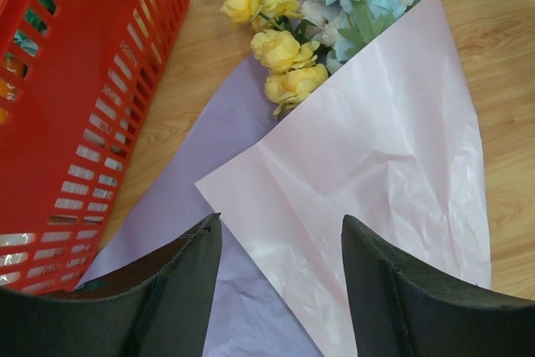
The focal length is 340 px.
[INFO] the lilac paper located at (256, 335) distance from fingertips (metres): 0.227
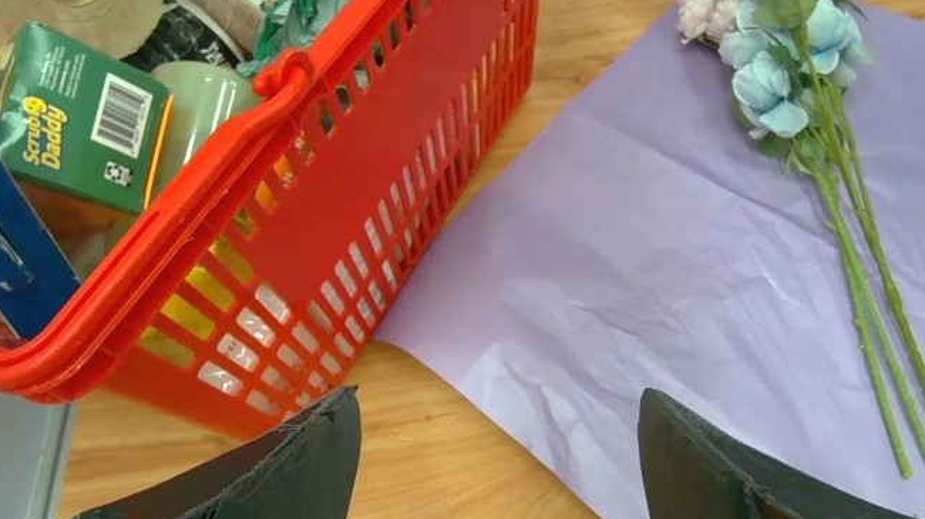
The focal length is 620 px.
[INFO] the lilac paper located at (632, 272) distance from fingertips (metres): 0.325
